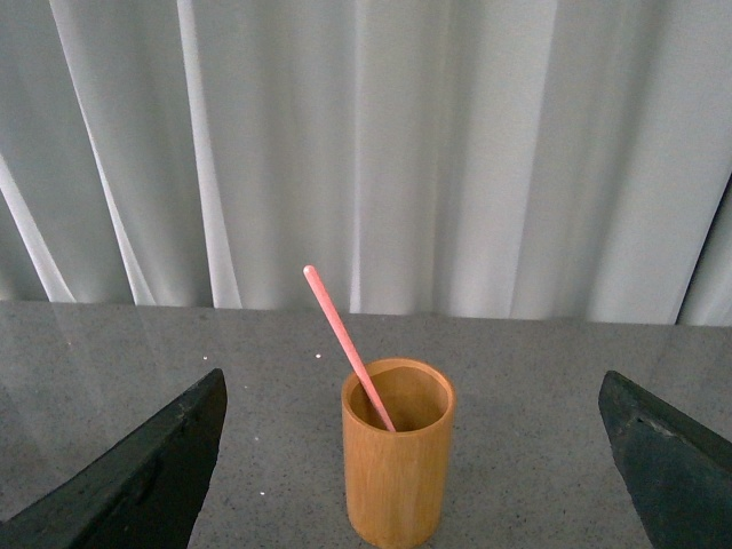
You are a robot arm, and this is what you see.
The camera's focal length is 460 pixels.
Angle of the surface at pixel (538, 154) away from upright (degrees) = 1
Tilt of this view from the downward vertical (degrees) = 61
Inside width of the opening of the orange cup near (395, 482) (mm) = 75
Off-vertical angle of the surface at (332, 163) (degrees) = 4
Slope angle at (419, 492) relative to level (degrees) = 89
